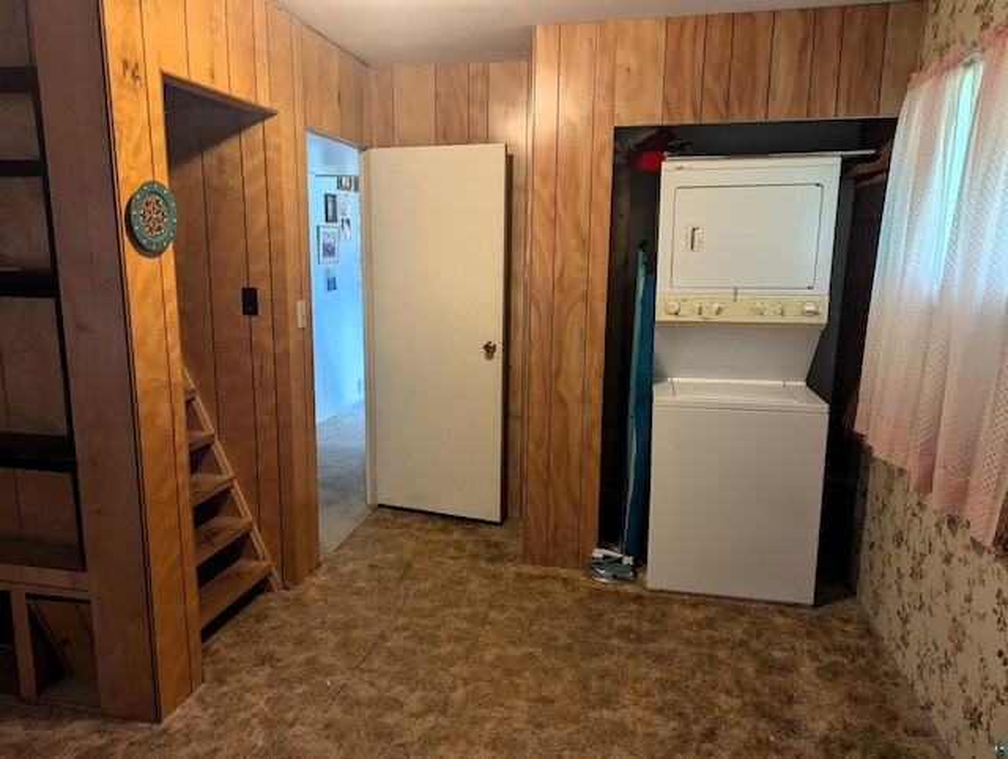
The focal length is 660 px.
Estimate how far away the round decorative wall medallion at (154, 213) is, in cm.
183.8
